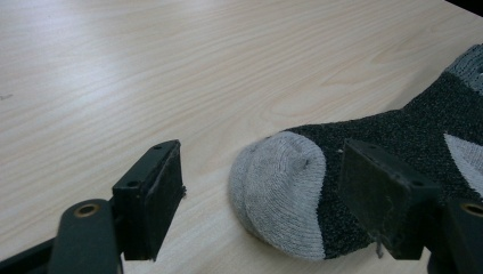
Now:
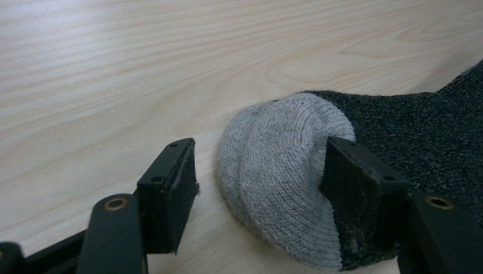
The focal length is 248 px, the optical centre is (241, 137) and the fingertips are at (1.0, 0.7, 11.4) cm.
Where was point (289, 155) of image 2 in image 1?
[273, 180]
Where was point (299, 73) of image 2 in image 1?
[288, 109]
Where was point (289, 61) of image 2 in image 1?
[279, 100]
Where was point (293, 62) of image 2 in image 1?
[282, 100]
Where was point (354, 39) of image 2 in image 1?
[334, 70]
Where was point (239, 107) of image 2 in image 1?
[242, 146]
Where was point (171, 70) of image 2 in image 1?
[188, 125]
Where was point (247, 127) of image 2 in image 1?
[247, 162]
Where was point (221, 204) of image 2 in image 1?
[235, 222]
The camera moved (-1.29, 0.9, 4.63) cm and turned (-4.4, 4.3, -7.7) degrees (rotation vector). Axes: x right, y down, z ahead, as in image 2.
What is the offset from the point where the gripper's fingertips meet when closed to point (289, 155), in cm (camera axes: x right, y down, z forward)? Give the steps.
In image 1: (273, 180)
Lens distortion: small
Without the rotation = (273, 180) rotated by (4.4, -4.3, 7.7) degrees = (249, 163)
Shift in x = 249 - 289 = -40 px
Pixels from centre = 249 - 241 = 8 px
Depth = (focal length * move right - pixels from centre * move ahead) / shift = (248 * (-1.29) - 8 * 4.63) / (-40) = (-319.92 - 37.04) / (-40) = -356.96 / (-40) = 8.9 cm
Right of the camera = (x - centre x) * depth / focal length = (289 - 241) * 8.9 / 248 = 1.7 cm
Down from the camera = (y - centre y) * depth / focal length = (155 - 137) * 8.9 / 248 = 0.6 cm
Offset = (right, down, depth) - fingertips = (1.7, 0.6, 8.9) - (1.0, 0.7, 11.4) = (0.7, -0.1, -2.5) cm
Between the fingers? yes
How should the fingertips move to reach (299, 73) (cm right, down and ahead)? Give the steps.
In image 1: (288, 109)
Lens distortion: small
Without the rotation = (288, 109) rotated by (4.4, -4.3, 7.7) degrees = (274, 95)
Shift in x = 274 - 299 = -25 px
Pixels from centre = 274 - 241 = 33 px
Depth = (focal length * move right - pixels from centre * move ahead) / shift = (248 * (-1.29) - 33 * 4.63) / (-25) = (-319.92 - 152.79) / (-25) = -472.71 / (-25) = 18.9 cm
Right of the camera = (x - centre x) * depth / focal length = (299 - 241) * 18.9 / 248 = 4.4 cm
Down from the camera = (y - centre y) * depth / focal length = (73 - 137) * 18.9 / 248 = -4.9 cm
Offset = (right, down, depth) - fingertips = (4.4, -4.9, 18.9) - (1.0, 0.7, 11.4) = (3.4, -5.6, 7.5) cm
Between the fingers? no
